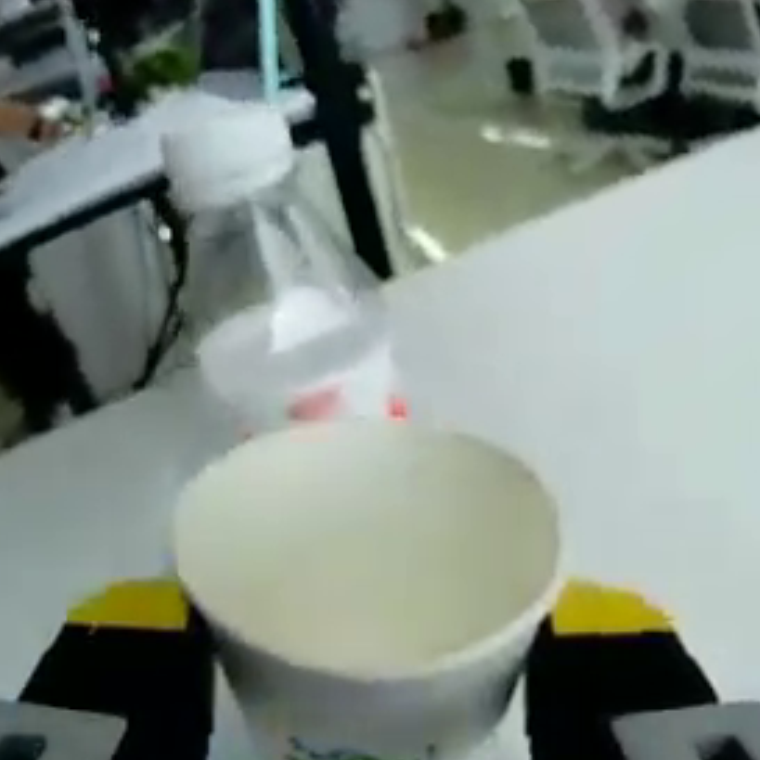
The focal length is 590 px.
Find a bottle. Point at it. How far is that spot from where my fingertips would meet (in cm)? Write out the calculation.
Where the fingertips would meet: at (410, 561), depth ≈ 12.8 cm
Bottle: at (288, 335), depth ≈ 14.6 cm
Forward = object depth − fingertip depth = 14.6 − 12.8 = 1.8 cm
Right of the fingertips ≈ -2.9 cm
Down from the fingertips ≈ -5.2 cm
Total distance = √(forward² + right² + down²) = √(1.8² + (-2.9)² + (-5.2)²) = 6.2 cm
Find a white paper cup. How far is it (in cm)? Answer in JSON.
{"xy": [368, 560], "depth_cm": 8.5}
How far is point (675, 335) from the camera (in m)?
0.30
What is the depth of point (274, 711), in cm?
7.5
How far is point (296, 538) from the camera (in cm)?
9.1
